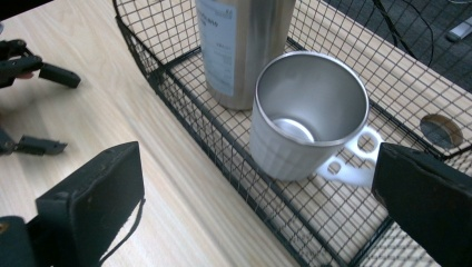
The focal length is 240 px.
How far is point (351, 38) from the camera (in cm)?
36.9
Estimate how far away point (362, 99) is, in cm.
18.4
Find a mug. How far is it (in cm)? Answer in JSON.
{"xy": [310, 108], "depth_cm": 25.0}
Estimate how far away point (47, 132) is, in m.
0.289
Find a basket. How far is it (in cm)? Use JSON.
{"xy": [325, 217], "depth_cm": 24.5}
